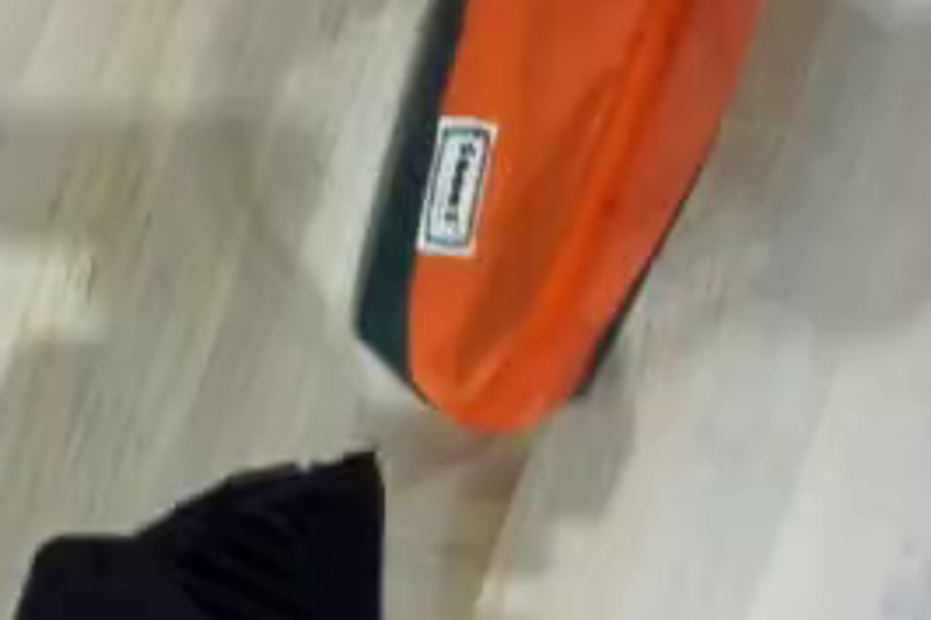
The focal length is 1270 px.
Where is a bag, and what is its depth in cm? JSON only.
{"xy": [593, 68], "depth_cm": 32.1}
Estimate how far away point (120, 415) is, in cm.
38.2
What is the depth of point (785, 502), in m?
0.426
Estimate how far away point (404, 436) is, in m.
0.399
